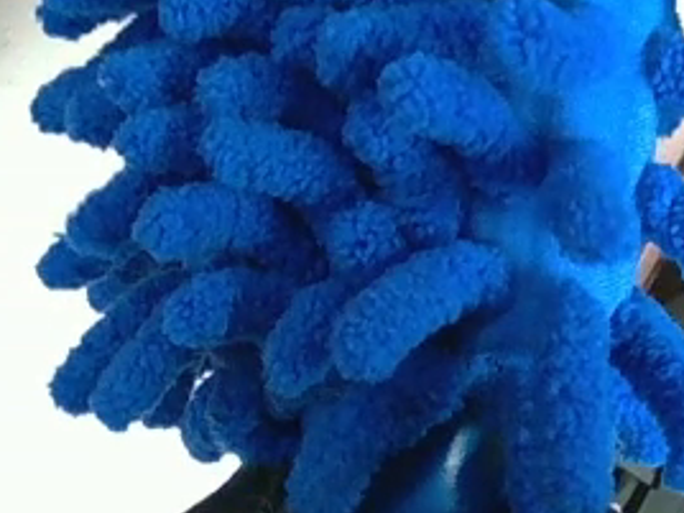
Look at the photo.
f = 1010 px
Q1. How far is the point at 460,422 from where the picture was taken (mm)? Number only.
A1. 100

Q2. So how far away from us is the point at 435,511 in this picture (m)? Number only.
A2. 0.099

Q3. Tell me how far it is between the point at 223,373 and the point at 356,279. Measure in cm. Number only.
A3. 2.4

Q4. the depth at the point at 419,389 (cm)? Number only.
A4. 9.8

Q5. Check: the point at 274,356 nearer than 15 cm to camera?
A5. yes

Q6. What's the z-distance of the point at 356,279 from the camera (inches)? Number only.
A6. 3.9

